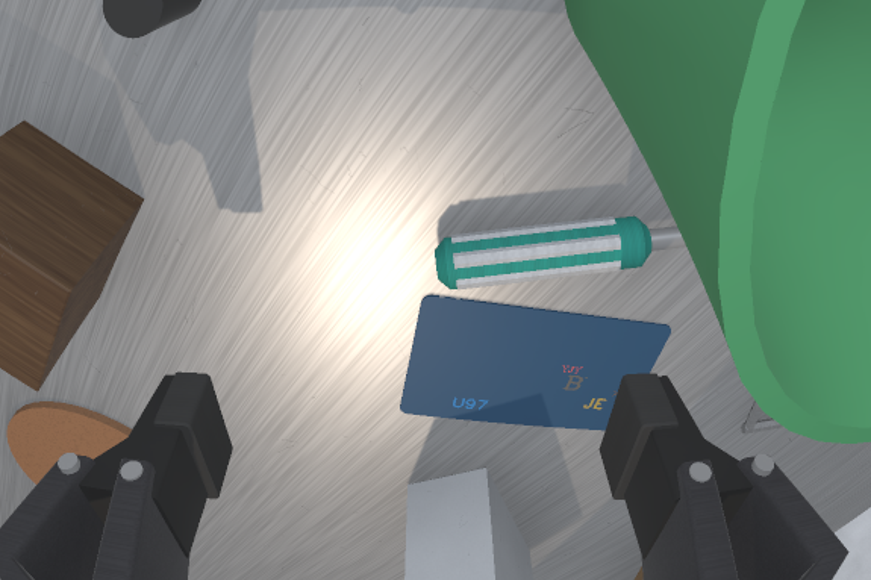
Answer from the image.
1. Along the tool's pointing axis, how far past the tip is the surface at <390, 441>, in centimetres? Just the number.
5.6
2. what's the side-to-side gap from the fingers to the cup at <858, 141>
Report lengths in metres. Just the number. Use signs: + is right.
+0.086
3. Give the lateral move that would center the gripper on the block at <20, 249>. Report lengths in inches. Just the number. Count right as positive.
-3.7
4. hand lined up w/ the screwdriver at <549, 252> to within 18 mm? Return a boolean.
false
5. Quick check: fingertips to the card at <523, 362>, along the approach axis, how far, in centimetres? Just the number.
5.3
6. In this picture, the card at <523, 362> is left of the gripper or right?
right
